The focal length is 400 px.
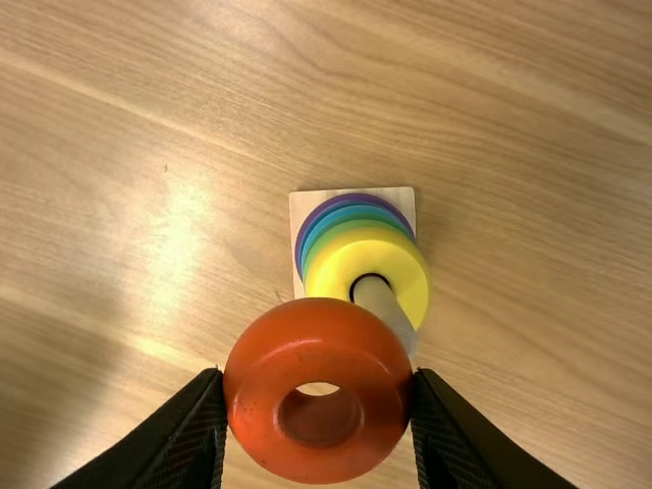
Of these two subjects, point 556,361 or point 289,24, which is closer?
point 289,24

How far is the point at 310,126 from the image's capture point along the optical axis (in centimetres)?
27.6

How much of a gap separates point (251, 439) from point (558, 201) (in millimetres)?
278

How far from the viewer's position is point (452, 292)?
29.2cm

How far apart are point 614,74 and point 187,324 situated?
35.0 centimetres

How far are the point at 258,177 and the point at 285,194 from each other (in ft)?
0.074

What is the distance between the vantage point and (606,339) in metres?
0.295

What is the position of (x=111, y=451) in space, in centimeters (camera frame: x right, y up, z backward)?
(-3.1, -3.0, -5.8)

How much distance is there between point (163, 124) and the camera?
27.8 centimetres

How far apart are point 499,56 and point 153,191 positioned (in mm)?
259

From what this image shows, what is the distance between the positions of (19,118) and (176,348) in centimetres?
20.1

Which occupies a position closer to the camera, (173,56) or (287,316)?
(287,316)

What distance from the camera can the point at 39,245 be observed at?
0.293 metres

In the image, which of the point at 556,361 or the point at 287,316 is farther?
the point at 556,361

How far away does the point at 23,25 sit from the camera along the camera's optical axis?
10.60 inches

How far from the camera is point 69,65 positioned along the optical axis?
0.273 metres

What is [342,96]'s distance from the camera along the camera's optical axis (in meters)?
0.272

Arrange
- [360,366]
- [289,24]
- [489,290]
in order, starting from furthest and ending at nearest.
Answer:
[489,290]
[289,24]
[360,366]

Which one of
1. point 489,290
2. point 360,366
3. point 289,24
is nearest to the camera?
point 360,366

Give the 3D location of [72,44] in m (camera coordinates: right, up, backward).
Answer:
(-0.171, 0.140, -0.270)

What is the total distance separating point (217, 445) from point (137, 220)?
23.9cm

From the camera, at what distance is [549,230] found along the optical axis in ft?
0.929

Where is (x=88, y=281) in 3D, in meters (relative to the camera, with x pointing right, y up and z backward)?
(-0.175, -0.027, -0.296)
